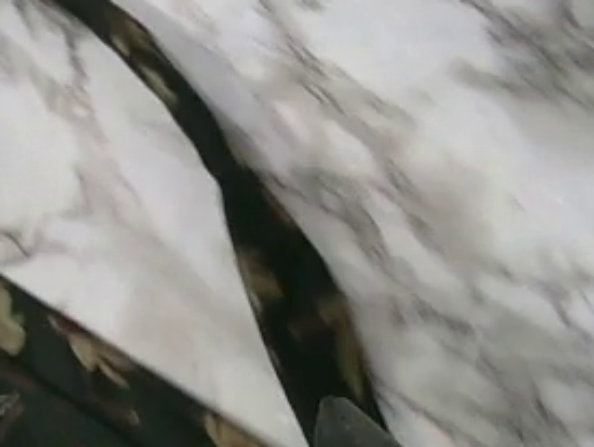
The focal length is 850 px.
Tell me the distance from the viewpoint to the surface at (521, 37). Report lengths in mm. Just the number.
254
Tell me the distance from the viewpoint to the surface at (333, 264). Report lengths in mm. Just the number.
263
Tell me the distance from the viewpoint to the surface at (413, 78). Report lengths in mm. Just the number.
263
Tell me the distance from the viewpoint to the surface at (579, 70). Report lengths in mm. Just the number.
247
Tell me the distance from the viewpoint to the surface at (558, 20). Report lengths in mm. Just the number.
251
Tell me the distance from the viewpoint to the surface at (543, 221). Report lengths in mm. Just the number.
244
